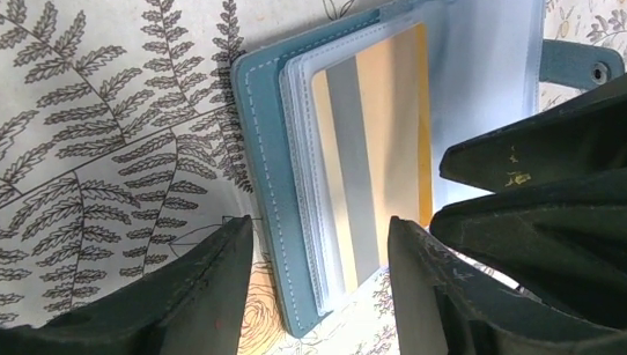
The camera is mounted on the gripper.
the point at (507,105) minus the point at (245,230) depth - 85 millimetres
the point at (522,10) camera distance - 201 millimetres
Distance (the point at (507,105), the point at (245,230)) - 143 millimetres
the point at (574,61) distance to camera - 227 millimetres
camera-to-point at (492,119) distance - 217 millimetres
